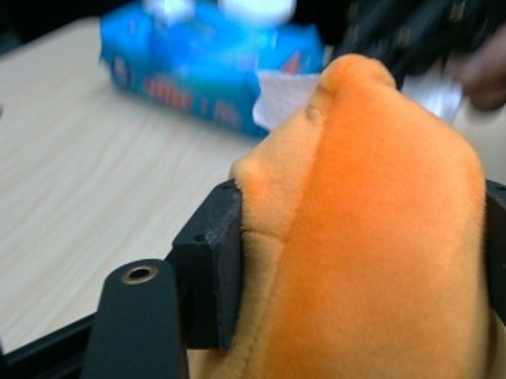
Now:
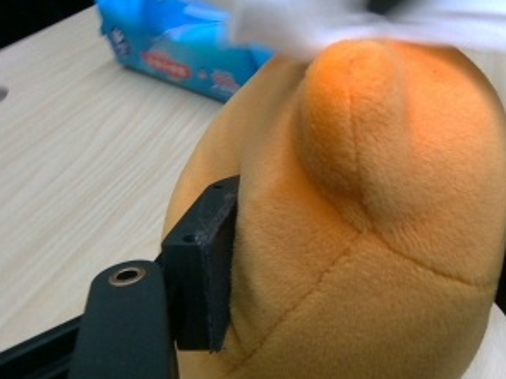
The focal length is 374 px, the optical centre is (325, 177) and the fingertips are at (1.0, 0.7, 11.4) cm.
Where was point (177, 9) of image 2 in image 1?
[181, 42]
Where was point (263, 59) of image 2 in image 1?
[258, 89]
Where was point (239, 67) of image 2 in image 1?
[239, 96]
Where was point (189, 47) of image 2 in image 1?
[192, 75]
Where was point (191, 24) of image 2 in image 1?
[195, 57]
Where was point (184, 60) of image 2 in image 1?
[186, 88]
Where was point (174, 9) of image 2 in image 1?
[178, 42]
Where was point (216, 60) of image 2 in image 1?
[218, 89]
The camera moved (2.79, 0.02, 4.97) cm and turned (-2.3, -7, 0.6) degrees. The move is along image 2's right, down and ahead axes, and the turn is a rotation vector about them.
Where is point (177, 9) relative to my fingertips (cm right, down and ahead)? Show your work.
In image 1: (181, 42)
Lens distortion: small
Corrected for the turn = (181, 42) rotated by (2.3, 7, -0.6) degrees = (228, 32)
Disparity in x = 228 - 177 = 51 px
Pixels from centre = 228 - 325 = -97 px
Depth = (focal length * move right - pixels from centre * move ahead) / disparity = (374 * 2.79 - (-97) * 4.97) / 51 = (1043.46 - (-482.09)) / 51 = 1525.55 / 51 = 29.9 cm
Right of the camera ≈ -11.9 cm
Down from the camera ≈ -13.5 cm
Offset = (right, down, depth) - fingertips = (-11.9, -13.5, 29.9) - (1.0, 0.7, 11.4) = (-12.9, -14.2, 18.5) cm
Between the fingers? no
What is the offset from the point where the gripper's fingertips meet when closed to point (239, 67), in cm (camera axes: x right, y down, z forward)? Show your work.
In image 1: (239, 96)
Lens distortion: small
Corrected for the turn = (239, 96) rotated by (2.3, 7, -0.6) degrees = (285, 83)
Disparity in x = 285 - 239 = 46 px
Pixels from centre = 285 - 325 = -40 px
Depth = (focal length * move right - pixels from centre * move ahead) / disparity = (374 * 2.79 - (-40) * 4.97) / 46 = (1043.46 - (-198.8)) / 46 = 1242.26 / 46 = 27.0 cm
Right of the camera = (x - centre x) * depth / focal length = (239 - 325) * 27.0 / 374 = -6.2 cm
Down from the camera = (y - centre y) * depth / focal length = (67 - 177) * 27.0 / 374 = -7.9 cm
Offset = (right, down, depth) - fingertips = (-6.2, -7.9, 27.0) - (1.0, 0.7, 11.4) = (-7.2, -8.6, 15.6) cm
Between the fingers? no
